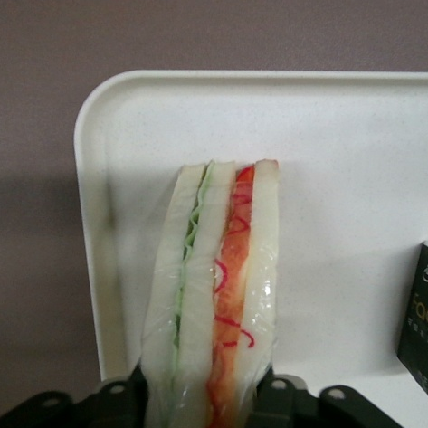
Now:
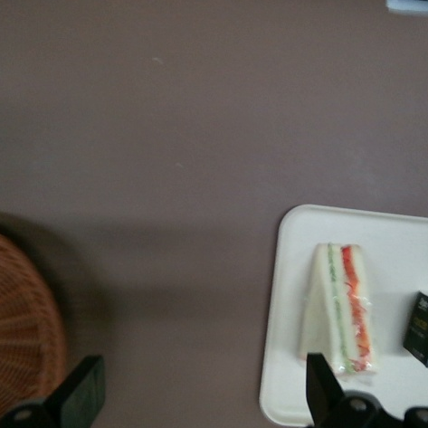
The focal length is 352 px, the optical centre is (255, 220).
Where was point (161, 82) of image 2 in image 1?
out of view
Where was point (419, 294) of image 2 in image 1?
[424, 251]
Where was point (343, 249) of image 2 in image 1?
[239, 173]
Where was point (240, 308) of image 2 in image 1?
[34, 330]
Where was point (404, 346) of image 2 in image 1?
[398, 355]
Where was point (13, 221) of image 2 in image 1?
out of view
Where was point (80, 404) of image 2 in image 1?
on the gripper
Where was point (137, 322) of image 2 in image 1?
out of view
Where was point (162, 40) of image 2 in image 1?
out of view
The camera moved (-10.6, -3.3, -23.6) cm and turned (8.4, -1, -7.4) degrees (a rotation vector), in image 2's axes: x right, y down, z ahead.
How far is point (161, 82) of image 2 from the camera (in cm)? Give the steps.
Match in image 1: out of view, so can't triangulate
Estimated depth ~ 39.9 cm
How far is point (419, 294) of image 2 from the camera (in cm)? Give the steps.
Match in image 1: (424, 251)
Lens distortion: small
Corrected for the turn = (424, 251) rotated by (-8.4, 1, 7.4) degrees = (428, 327)
Disparity in y = 327 - 294 = 33 px
Pixels from centre = 327 - 220 = 107 px
Depth = (focal length * move down - pixels from centre * move ahead) / disparity = (352 * (-3.3) - 107 * (-23.6)) / 33 = (-1161.6 - (-2525.2)) / 33 = 1363.6 / 33 = 41.3 cm
